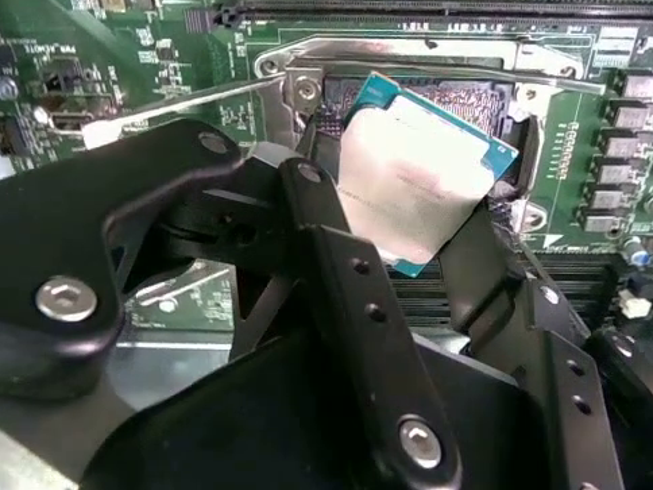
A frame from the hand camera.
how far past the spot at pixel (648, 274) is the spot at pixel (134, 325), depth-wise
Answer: approx. 0.038 metres
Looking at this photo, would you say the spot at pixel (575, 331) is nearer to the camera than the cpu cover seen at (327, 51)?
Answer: yes
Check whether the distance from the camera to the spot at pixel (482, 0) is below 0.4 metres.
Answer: yes
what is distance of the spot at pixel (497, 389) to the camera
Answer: approx. 0.086 metres
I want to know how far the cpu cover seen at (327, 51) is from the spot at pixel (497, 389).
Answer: approx. 0.115 metres
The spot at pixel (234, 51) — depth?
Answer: approx. 0.166 metres
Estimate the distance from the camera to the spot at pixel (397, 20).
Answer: approx. 0.153 metres
